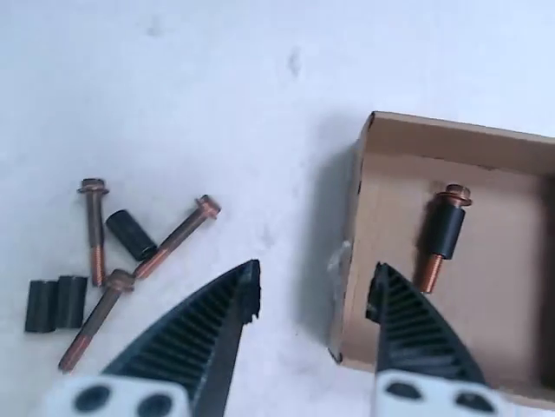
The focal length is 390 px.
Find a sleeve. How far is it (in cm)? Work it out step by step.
Position in the image: (130, 232)
Opposite edges: (113, 214), (149, 256)
Size in the image = sqrt((149 - 113)**2 + (256 - 214)**2) = 55 px
True size ~ 3.6 cm
Distance = focal length * true size / size in the image = 390 * 3.6 / 55 = 25.5 cm
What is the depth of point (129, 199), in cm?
27.5
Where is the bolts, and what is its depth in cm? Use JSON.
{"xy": [93, 230], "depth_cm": 26.3}
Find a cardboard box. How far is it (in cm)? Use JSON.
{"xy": [451, 134], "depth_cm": 23.4}
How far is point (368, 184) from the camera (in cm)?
27.1
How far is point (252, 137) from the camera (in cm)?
28.0
